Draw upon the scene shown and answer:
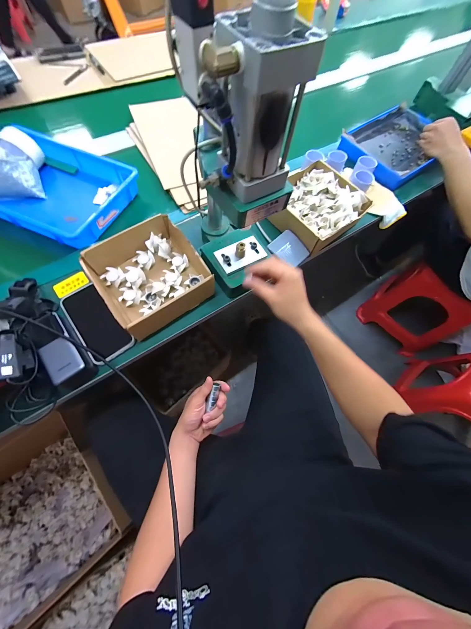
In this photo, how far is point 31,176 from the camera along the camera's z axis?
1.819ft

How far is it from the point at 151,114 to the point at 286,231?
565mm

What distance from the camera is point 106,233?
1.807 feet

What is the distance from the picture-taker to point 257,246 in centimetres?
49.5

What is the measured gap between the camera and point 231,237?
1.675 feet

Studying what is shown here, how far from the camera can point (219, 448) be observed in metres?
0.444

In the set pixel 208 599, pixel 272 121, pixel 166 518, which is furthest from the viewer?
pixel 166 518

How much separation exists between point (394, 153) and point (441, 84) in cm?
34.6

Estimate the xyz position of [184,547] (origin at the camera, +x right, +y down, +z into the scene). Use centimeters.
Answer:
(-7.5, 34.5, 33.9)

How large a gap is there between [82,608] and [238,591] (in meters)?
0.772

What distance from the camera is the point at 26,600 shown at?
68.8 centimetres

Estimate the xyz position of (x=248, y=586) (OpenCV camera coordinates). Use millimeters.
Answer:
(19, 392, 330)

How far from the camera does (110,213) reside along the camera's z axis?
54.0 centimetres

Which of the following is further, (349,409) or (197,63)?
(349,409)

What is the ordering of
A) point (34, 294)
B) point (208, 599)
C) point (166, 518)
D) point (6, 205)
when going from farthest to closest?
point (6, 205) → point (34, 294) → point (166, 518) → point (208, 599)

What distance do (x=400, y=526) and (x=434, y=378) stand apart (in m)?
1.241

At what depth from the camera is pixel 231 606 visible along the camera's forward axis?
312mm

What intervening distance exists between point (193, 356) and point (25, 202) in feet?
2.651

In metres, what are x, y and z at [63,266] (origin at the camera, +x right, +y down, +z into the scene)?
(-0.403, -0.113, 0.535)

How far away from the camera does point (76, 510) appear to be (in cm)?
79.6

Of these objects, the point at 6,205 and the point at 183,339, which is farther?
the point at 183,339

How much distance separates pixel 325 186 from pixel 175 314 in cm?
48.4

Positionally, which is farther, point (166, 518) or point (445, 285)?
point (445, 285)
